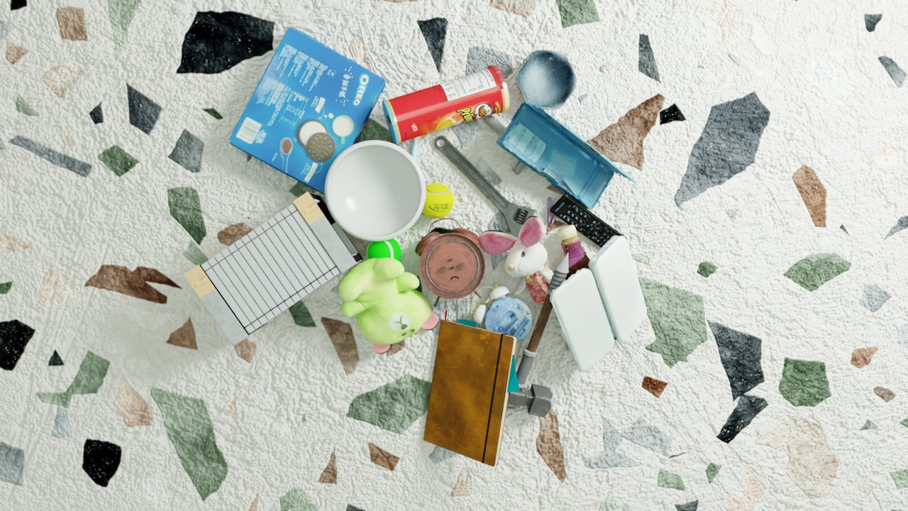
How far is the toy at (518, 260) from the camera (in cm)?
119.3
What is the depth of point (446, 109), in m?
1.120
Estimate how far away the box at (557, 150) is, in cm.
114.6
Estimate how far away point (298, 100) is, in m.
1.149
